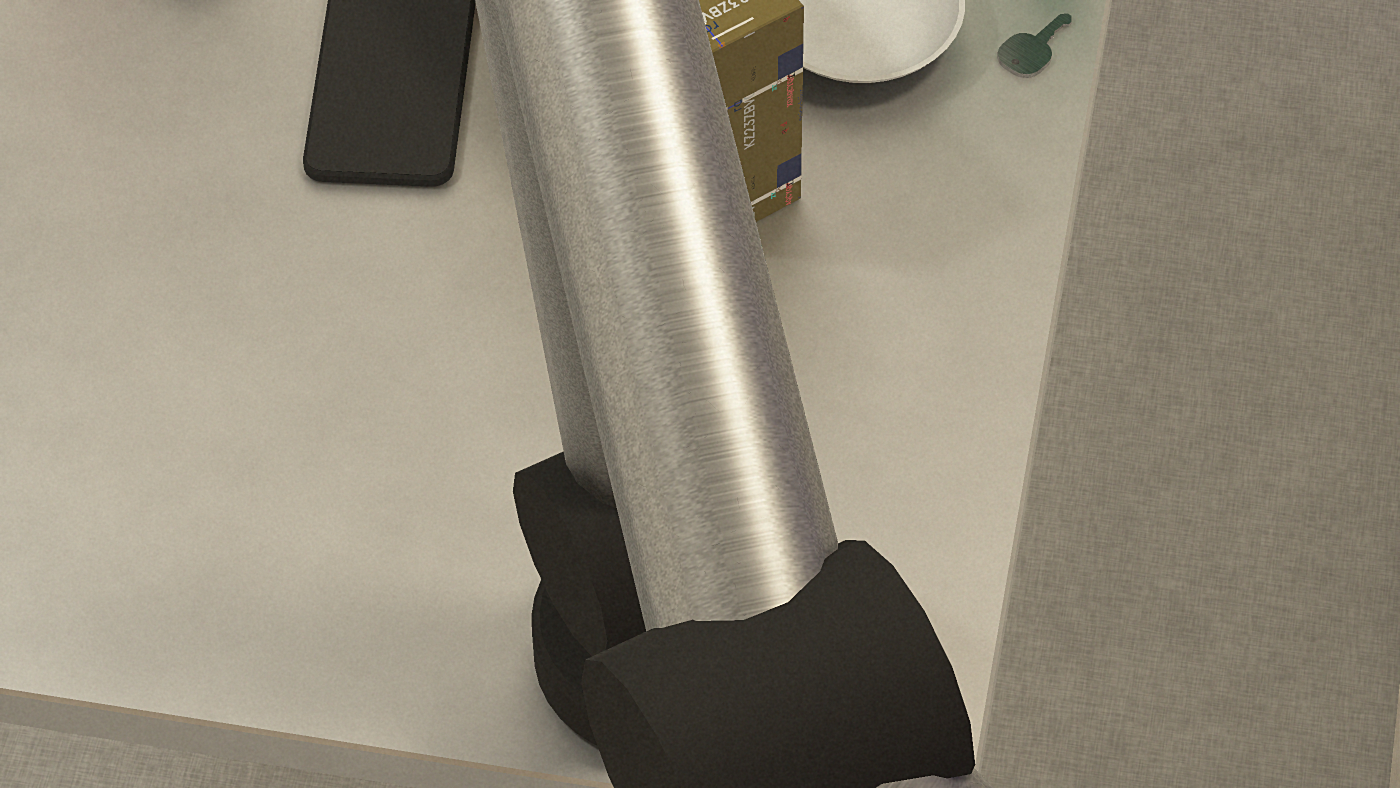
Is the key at (1031, 49) at less than 1 m from the camera?
no
How far into the scene is the spot at (999, 161), counting from the camera, in metres? Roughly is fine.
Around 2.1 m.
depth of the spot at (832, 535)
In metres, please. Roughly is fine.
It's roughly 1.4 m from the lens.
Length of the straight line joining the spot at (394, 168) and the key at (1031, 49), in metres? Roughly is fine.
About 0.3 m, straight-line.
Given the spot at (852, 529) and the spot at (1255, 127), return the one farther from the camera.
Probably the spot at (1255, 127).
Estimate, in the real 3D scene, the distance from the spot at (832, 535) to the spot at (852, 529). In metres, please. Roughly is fine.
Best guess: 0.6 m.
Please tell me the depth of the spot at (232, 623) as seen from the camera. In metres, please. Roughly is fine.
Estimated at 1.9 m.
How far away from the viewer does the spot at (561, 643) sit, in metres? Roughly is fine.
The depth is 1.9 m.
